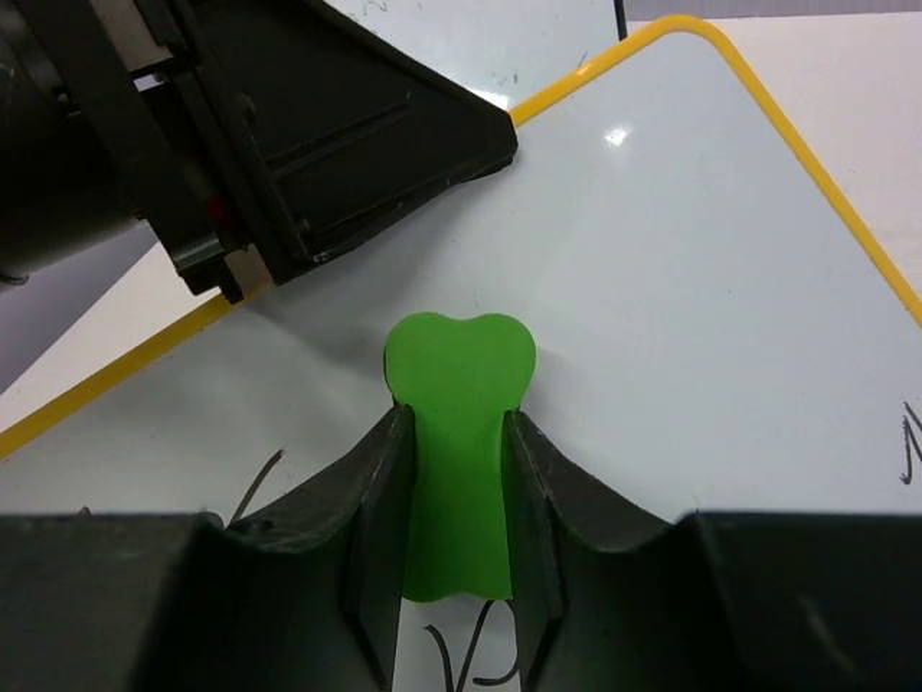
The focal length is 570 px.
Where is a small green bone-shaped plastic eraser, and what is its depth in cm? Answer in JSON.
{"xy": [463, 374], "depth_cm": 14.4}
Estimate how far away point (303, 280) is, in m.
0.157
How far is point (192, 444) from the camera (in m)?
0.147
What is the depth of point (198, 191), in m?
0.119
